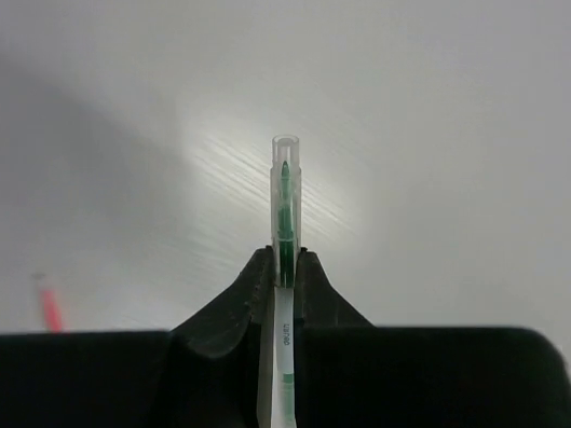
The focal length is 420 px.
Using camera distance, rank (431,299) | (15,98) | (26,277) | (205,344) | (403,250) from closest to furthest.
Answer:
(205,344) < (15,98) < (26,277) < (403,250) < (431,299)

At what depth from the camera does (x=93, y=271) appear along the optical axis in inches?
10.81

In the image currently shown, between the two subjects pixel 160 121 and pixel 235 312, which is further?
pixel 160 121

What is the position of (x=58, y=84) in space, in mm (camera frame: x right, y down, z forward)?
(-129, -74, 244)

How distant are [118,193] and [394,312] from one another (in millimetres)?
241

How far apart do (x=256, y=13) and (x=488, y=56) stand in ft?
0.64

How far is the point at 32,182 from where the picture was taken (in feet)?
0.83

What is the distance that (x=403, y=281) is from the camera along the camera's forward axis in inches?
14.14

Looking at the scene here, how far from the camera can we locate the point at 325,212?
12.55 inches

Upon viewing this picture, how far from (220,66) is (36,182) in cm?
13.0

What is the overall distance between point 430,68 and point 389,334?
32.6 centimetres

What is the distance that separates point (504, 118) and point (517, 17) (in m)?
0.08

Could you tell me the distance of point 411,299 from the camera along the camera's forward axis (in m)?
0.37

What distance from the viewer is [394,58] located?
1.007ft

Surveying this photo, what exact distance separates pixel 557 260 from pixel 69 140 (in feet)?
1.47

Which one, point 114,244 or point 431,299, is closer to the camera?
point 114,244

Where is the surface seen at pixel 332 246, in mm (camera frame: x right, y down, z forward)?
(37, 25, 328)

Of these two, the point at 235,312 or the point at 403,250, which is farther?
the point at 403,250

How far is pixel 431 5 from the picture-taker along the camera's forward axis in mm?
306

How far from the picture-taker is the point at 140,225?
0.911 ft

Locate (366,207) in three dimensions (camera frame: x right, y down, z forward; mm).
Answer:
(64, -5, 329)

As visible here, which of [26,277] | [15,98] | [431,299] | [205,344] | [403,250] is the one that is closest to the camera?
[205,344]

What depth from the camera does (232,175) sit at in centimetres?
28.9
